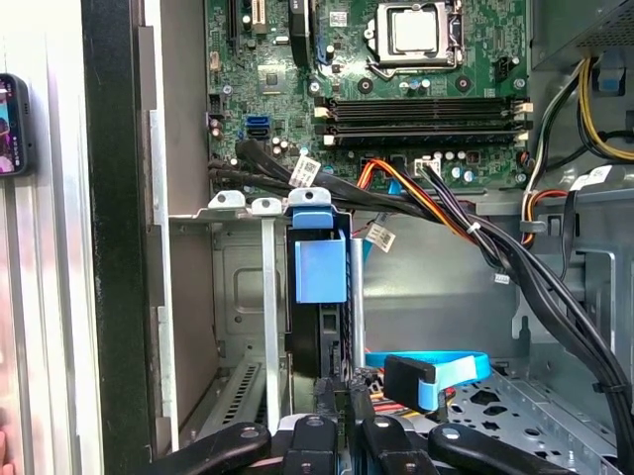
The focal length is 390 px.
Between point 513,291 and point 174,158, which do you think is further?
point 513,291

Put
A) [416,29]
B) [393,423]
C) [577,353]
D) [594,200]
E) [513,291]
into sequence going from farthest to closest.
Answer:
[513,291], [416,29], [594,200], [577,353], [393,423]

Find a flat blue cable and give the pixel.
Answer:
(458, 372)

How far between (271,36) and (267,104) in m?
0.052

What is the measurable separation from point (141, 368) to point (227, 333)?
0.566 ft

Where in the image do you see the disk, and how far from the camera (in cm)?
[321, 269], 16.1 cm

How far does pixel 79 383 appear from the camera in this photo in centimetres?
32.4

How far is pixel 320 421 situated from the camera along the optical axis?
0.117 metres

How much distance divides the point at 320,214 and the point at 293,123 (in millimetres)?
164

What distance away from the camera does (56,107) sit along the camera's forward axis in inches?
12.39

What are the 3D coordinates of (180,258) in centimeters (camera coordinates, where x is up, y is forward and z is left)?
(-1.0, 23.7, 8.3)

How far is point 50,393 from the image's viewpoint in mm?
325

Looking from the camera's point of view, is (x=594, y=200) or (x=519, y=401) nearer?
(x=594, y=200)

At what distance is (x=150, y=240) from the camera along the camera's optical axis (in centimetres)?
15.0

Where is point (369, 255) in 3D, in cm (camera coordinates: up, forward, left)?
(-1.1, 32.2, -4.3)

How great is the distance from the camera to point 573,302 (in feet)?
0.701

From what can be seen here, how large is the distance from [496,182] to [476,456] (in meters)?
0.253

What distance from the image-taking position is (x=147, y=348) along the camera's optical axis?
14.8cm

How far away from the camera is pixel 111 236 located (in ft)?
0.476
